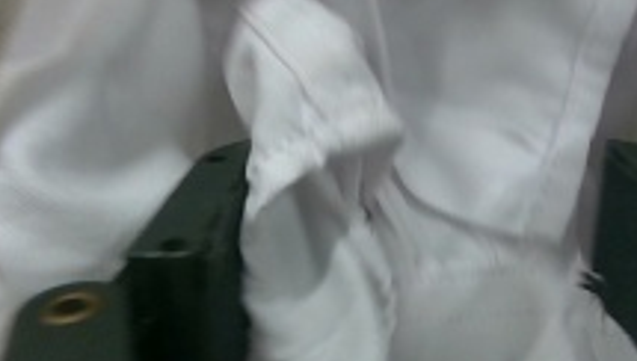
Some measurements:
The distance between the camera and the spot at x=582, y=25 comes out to eleven centimetres.
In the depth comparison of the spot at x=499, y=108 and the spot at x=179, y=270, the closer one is the spot at x=179, y=270.
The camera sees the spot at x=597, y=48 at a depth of eleven centimetres.
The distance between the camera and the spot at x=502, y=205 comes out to eleven centimetres.
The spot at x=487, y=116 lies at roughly eleven centimetres from the camera.
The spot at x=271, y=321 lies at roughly nine centimetres from the camera.
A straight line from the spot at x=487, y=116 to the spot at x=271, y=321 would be five centimetres long.
